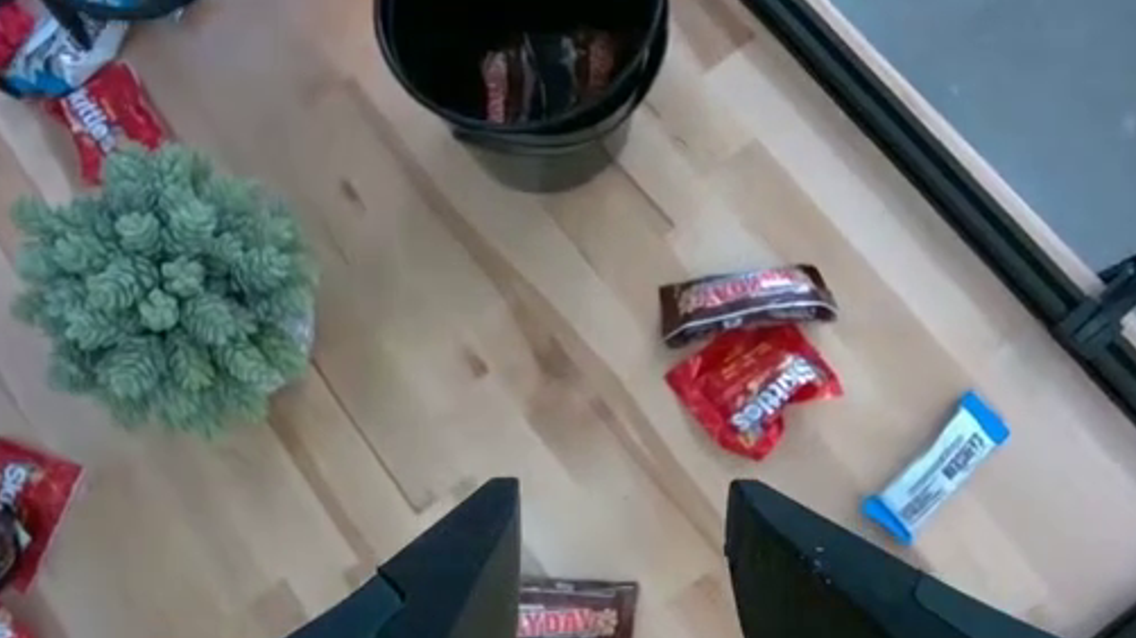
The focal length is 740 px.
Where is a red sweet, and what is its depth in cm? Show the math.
Location: (761, 369)
Edge pixels: (701, 426), (806, 340)
Apparent size = sqrt((806 - 701)^2 + (426 - 340)^2) = 136 px
True size: about 7.9 cm
Distance from the camera = focal length * true size / apparent size = 740 * 7.9 / 136 = 43.0 cm
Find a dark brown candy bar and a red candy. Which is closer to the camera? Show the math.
Dark brown candy bar: at (781, 295), depth: about 41.4 cm
Red candy: at (107, 114), depth: about 48.8 cm
Depths: 41.4 < 48.8
Closer to the camera: dark brown candy bar
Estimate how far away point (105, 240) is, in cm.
35.1
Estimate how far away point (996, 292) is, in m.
0.427
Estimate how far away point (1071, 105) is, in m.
1.283
